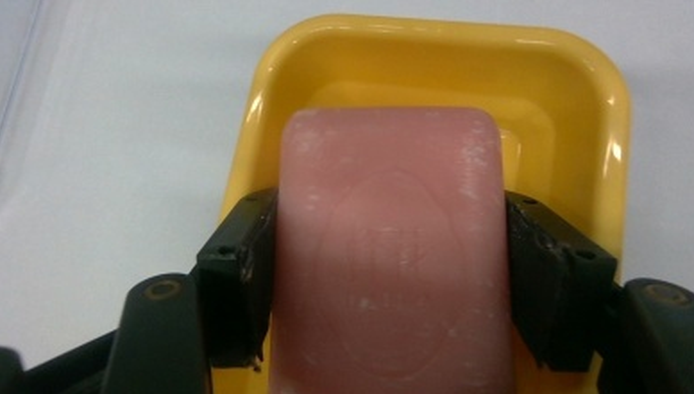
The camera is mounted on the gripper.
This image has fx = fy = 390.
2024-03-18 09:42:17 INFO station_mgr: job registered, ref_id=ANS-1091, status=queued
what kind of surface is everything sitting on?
a plain white surface

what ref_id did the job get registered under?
ANS-1091

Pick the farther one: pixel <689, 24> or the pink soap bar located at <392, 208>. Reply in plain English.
Pixel <689, 24>, it's more distant.

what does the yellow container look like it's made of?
shiny plastic

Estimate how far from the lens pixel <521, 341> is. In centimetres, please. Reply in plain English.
Close to 7.6 centimetres.

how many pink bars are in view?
just one

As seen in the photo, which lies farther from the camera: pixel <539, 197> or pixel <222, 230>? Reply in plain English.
Probably pixel <539, 197>.

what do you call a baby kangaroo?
a joey

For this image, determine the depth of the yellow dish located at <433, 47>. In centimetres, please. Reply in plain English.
Its depth is about 10.5 centimetres.

